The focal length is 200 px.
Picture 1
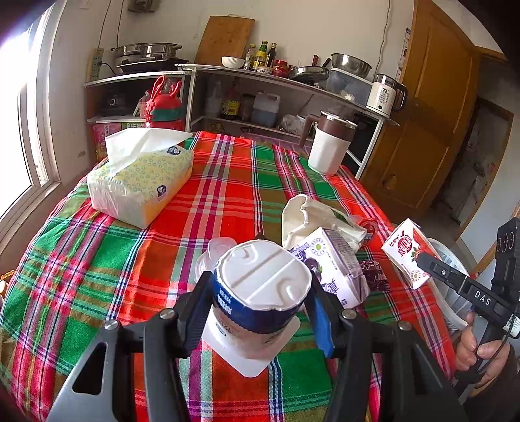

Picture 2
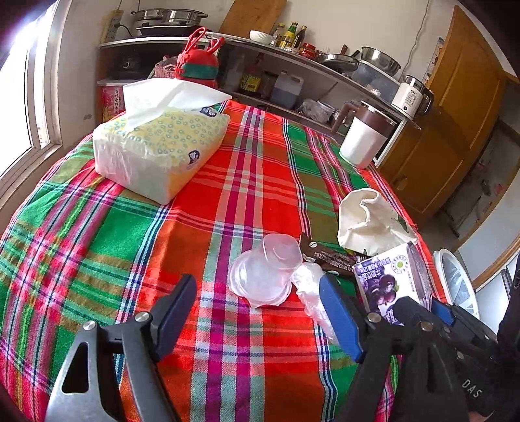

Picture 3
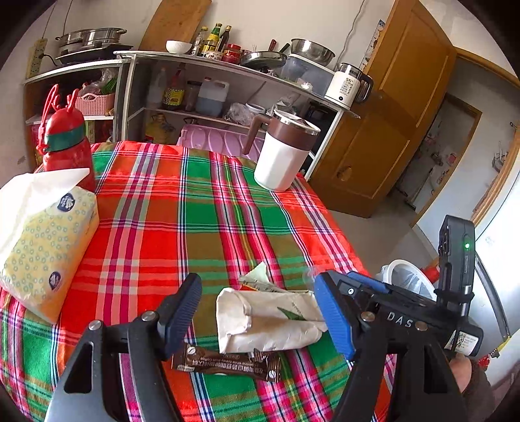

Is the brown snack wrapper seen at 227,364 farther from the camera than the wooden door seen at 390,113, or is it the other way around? the wooden door
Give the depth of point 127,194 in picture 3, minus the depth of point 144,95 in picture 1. -59.4 centimeters
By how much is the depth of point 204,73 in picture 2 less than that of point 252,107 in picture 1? 88.4 centimeters
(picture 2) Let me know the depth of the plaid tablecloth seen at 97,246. 11.3 centimeters
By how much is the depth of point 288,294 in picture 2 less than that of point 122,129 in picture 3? 54.4 centimeters
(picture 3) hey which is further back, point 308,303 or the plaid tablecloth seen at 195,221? the plaid tablecloth seen at 195,221
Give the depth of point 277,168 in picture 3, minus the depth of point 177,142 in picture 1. 7.7 centimeters
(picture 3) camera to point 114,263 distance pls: 16.2 centimeters
